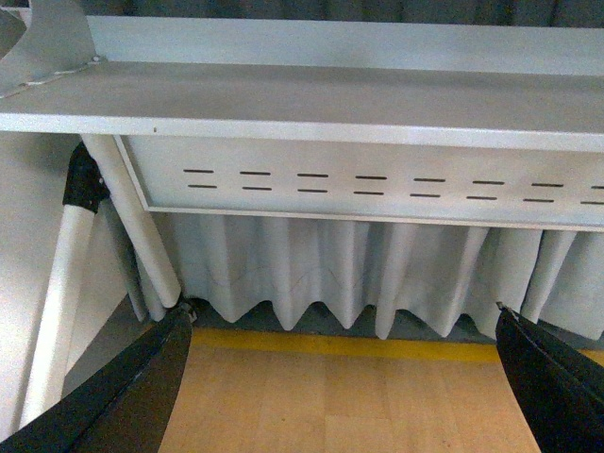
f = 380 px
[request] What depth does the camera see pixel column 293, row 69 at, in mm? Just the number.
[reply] 542
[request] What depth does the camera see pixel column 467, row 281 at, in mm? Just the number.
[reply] 707
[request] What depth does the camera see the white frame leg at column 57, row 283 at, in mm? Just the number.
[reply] 503
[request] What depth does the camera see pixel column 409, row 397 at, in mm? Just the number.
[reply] 712
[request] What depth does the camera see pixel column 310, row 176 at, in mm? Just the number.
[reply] 572
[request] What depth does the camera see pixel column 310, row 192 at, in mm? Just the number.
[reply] 591
